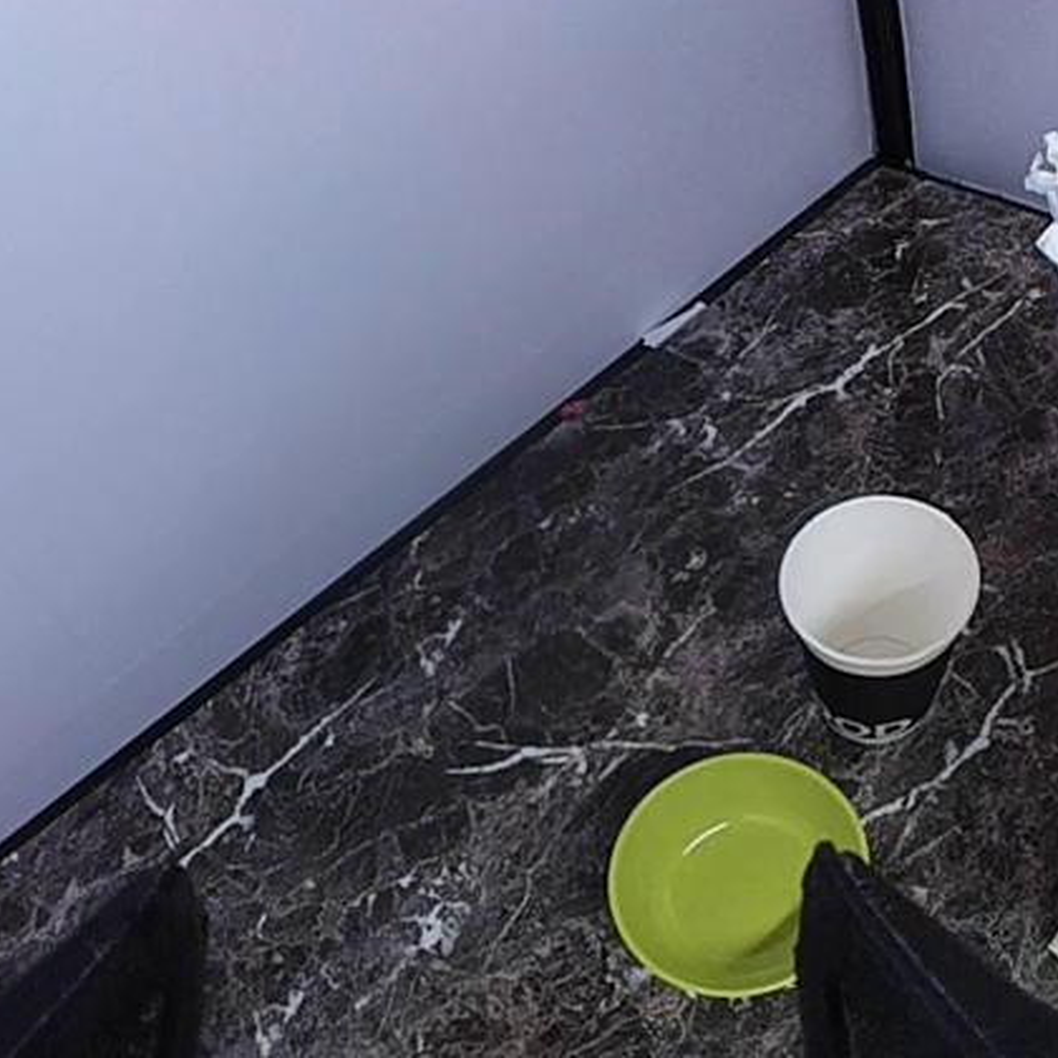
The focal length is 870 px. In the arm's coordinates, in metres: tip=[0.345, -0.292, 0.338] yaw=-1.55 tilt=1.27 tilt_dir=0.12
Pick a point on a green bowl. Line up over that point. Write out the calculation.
Green bowl: at (734, 870)
Spot straight below the gripper: below the picture
Error right in the picture ≈ 0.016 m
Error up in the picture ≈ 0.107 m
Picture right, in the arm's axes = (cos(yaw), sin(yaw)) = (cos(-1.55), sin(-1.55)) = (0.021, -1.000)
Picture up, in the arm's axes = (-sin(yaw), cos(yaw)) = (1.000, 0.021)
Move = error right · picture right + error up · picture up = 0.016 · (0.021, -1.000) + 0.107 · (1.000, 0.021) = (0.107, -0.014) m
Goal = tip + move = (0.345, -0.292) + (0.107, -0.014) = (0.452, -0.306) m
Distance to move = √(0.107² + (-0.014)²) = 0.108 m
Lined up to begin with (within 0.02 m)? 0.108 ≥ 0.02, so no
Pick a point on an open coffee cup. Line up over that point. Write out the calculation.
Open coffee cup: at (880, 618)
Spot straight below the gripper: below the picture
Error right in the picture ≈ 0.109 m
Error up in the picture ≈ 0.195 m
Picture right, in the arm's axes = (cos(yaw), sin(yaw)) = (cos(-1.55), sin(-1.55)) = (0.021, -1.000)
Picture up, in the arm's axes = (-sin(yaw), cos(yaw)) = (1.000, 0.021)
Move = error right · picture right + error up · picture up = 0.109 · (0.021, -1.000) + 0.195 · (1.000, 0.021) = (0.197, -0.105) m
Goal = tip + move = (0.345, -0.292) + (0.197, -0.105) = (0.542, -0.397) m
Distance to move = √(0.197² + (-0.105)²) = 0.223 m
Lined up to begin with (within 0.02 m)? 0.223 ≥ 0.02, so no
